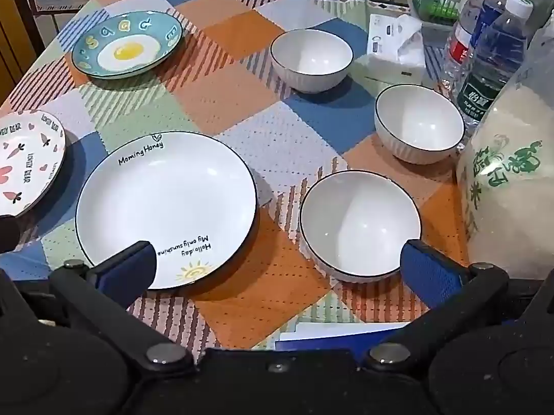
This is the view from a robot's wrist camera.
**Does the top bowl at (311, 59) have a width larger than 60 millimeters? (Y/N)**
Y

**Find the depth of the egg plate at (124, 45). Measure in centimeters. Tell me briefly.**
The depth of the egg plate at (124, 45) is 62 centimeters.

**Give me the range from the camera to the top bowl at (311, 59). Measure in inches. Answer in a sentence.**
Measured from the camera, the top bowl at (311, 59) is 23 inches away.

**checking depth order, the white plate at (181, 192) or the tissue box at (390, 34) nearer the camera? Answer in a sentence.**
From the camera's viewpoint, the closer of the white plate at (181, 192) and the tissue box at (390, 34) is the white plate.

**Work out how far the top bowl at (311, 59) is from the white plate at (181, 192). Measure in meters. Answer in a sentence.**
Going straight from the top bowl at (311, 59) to the white plate at (181, 192) covers 0.30 meters.

